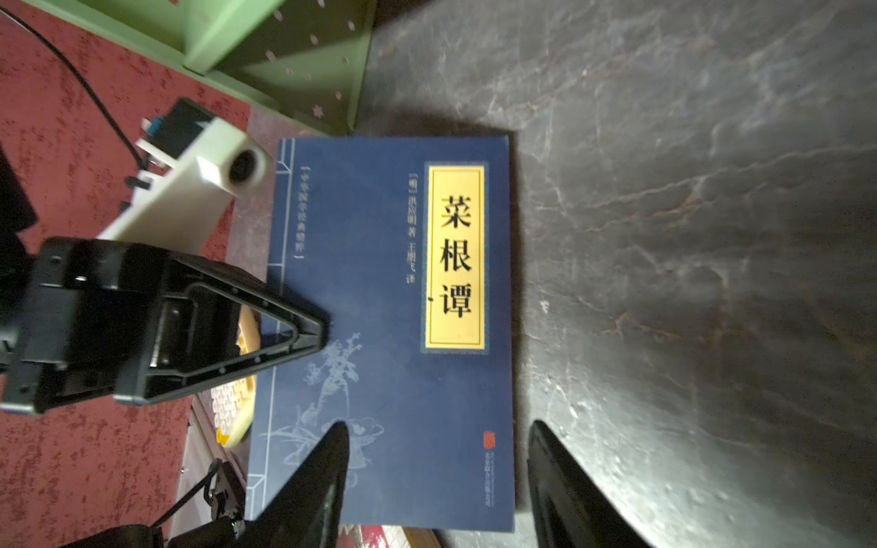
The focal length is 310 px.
In the wrist camera view, aligning the jaws with the navy book takes a move of 0.020 m left and 0.031 m up.
Counting only the direction the gripper points, the navy book is ahead of the jaw tips by 0.096 m.
